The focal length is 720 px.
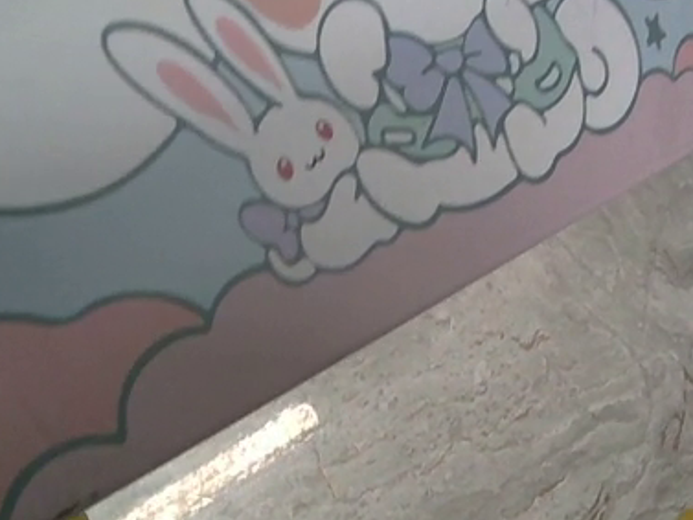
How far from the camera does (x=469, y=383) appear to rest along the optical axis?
0.20m

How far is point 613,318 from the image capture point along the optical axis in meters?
0.24

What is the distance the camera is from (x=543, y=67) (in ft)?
0.32

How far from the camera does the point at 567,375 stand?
0.22 meters

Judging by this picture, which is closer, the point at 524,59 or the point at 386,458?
the point at 524,59

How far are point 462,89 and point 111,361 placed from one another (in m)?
0.05

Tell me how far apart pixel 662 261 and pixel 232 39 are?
0.22m

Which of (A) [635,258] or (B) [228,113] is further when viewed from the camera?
(A) [635,258]

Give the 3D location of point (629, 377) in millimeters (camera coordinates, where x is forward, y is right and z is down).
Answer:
(242, 97, 40)

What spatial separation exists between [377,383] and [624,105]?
3.74 inches

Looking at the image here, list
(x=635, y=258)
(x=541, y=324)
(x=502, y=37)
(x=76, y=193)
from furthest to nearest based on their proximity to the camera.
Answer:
1. (x=635, y=258)
2. (x=541, y=324)
3. (x=502, y=37)
4. (x=76, y=193)

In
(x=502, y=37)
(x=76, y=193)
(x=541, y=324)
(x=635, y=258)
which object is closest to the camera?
(x=76, y=193)

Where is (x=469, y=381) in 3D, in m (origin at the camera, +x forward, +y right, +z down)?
(0.197, 0.034, 0.033)

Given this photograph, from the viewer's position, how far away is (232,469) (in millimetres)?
156

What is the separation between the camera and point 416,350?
0.610 feet

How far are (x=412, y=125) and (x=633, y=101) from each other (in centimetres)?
4.6

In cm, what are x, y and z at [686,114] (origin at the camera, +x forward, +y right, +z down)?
(12.0, 5.7, -2.4)

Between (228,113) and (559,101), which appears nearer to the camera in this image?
(228,113)

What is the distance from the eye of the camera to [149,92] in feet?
0.22

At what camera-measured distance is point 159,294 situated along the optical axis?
0.221ft

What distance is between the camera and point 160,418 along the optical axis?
6.8 centimetres

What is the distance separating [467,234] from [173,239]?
0.127 feet
